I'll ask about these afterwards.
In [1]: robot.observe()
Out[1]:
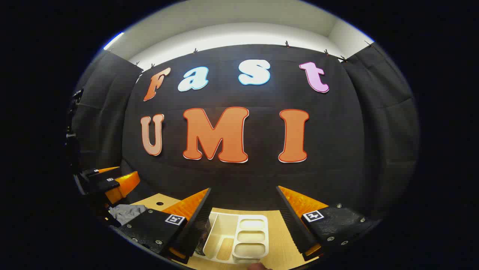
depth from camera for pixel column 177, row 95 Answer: 0.629 m.
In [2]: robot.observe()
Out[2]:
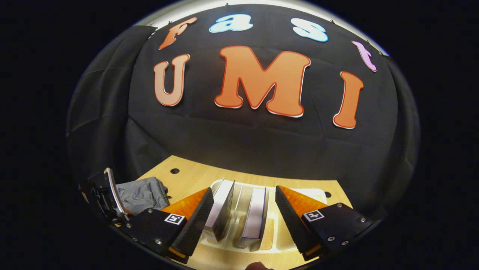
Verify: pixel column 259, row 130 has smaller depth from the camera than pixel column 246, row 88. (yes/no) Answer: No.
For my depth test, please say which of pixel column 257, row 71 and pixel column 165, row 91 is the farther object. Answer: Pixel column 165, row 91.
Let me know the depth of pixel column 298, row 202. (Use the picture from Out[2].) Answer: 0.093 m.
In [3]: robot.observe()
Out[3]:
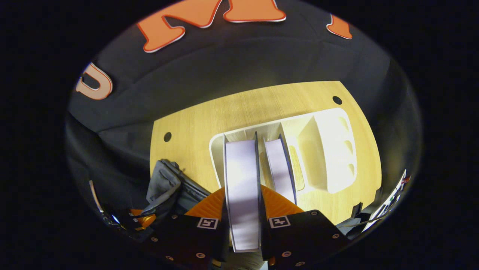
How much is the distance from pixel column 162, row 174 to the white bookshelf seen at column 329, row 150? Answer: 0.579 m.
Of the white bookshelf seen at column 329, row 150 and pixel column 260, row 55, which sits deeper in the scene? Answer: Pixel column 260, row 55.
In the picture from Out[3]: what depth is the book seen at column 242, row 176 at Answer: 0.121 m.
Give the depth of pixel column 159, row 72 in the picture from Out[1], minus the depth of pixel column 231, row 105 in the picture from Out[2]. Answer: 0.235 m.
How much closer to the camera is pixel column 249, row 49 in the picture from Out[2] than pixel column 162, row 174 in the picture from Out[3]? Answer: 0.063 m.
